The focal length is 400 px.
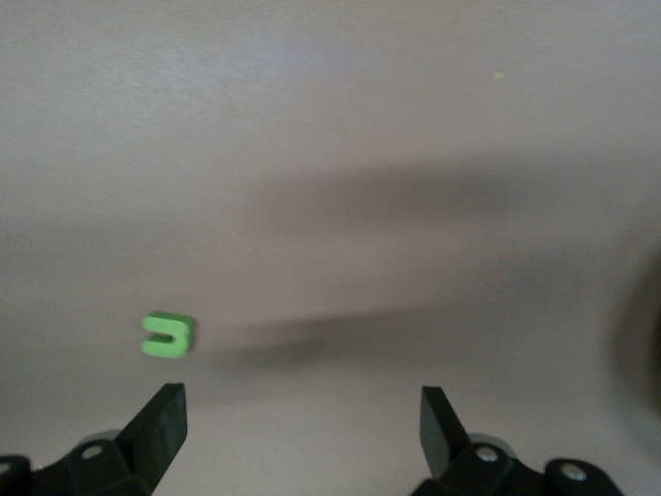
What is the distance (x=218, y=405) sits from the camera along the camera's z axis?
235 millimetres

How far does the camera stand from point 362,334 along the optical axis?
222 millimetres

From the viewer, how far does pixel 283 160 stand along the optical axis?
196 millimetres

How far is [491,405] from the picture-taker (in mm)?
235

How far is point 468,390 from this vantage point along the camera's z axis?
23.2 centimetres

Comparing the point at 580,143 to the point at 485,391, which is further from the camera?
the point at 485,391

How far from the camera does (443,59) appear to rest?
18.4 cm

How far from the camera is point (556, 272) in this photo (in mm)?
212

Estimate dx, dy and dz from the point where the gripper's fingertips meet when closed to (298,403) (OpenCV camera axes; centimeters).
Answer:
(-0.9, 3.1, 7.1)

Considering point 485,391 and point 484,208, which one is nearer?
point 484,208

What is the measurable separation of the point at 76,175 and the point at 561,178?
0.796 feet

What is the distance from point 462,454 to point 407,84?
15.5cm

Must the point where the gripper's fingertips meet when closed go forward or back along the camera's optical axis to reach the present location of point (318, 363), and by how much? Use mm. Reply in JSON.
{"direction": "forward", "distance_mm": 64}

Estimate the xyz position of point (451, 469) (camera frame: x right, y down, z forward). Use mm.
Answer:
(30, 55, 99)

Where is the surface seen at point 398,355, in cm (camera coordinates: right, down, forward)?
(3.7, 6.0, 22.6)

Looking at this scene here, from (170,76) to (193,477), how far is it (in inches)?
9.22

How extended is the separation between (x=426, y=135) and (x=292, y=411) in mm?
172

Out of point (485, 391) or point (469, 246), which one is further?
point (485, 391)

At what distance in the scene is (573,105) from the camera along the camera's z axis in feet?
0.621

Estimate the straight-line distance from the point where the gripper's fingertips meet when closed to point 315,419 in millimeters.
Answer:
85

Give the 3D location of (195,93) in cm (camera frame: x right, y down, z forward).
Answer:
(-6.5, -7.4, 18.8)

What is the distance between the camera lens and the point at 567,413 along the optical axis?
23.7cm

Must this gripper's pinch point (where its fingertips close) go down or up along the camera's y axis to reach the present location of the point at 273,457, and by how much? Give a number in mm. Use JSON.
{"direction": "down", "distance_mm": 68}

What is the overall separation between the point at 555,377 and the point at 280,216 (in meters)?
0.182
